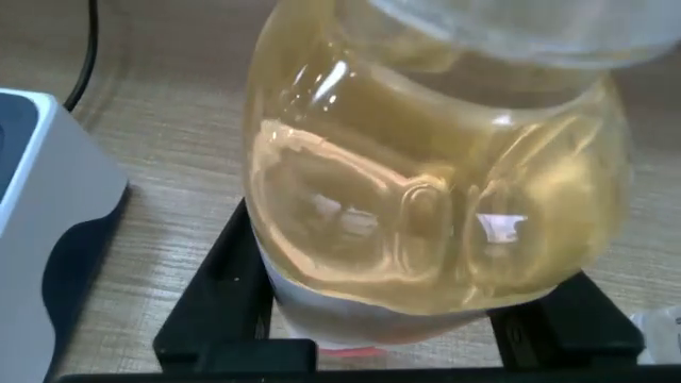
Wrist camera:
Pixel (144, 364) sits 6.4 inches from the camera.
